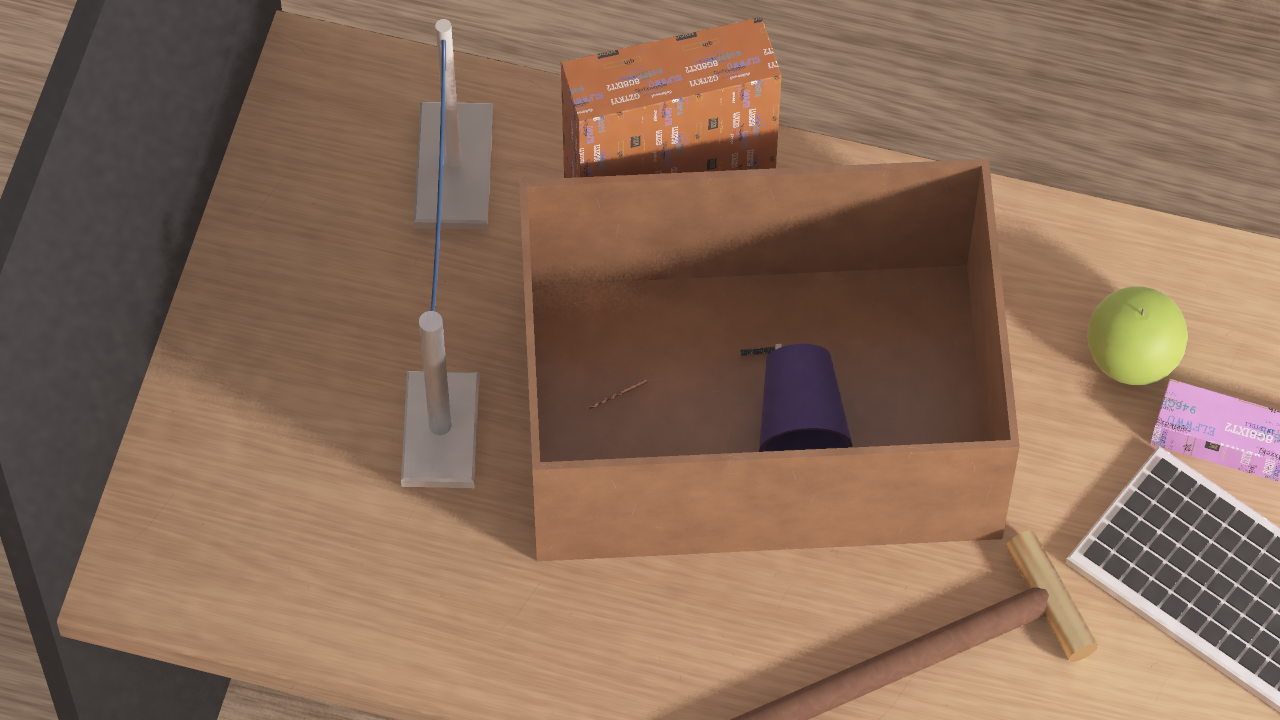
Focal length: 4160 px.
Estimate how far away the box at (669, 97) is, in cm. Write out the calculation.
Actual size ≈ 17.6 cm
Endpoints: (562, 102), (780, 92)
Size in the image = √((780 - 562)² + (102 - 92)²) = 218 px
Distance from the camera = focal length × actual size / size in the image = 4160 × 17.6 / 218 = 335.9 cm
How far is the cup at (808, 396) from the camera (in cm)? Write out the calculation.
Actual size ≈ 6.3 cm
Endpoints: (763, 398), (840, 395)
Size in the image = √((840 - 763)² + (398 - 395)²) = 77 px
Distance from the camera = focal length × actual size / size in the image = 4160 × 6.3 / 77 = 340.4 cm
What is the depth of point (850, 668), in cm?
331.9
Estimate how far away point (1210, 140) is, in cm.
440.1
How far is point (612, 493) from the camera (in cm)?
328.0
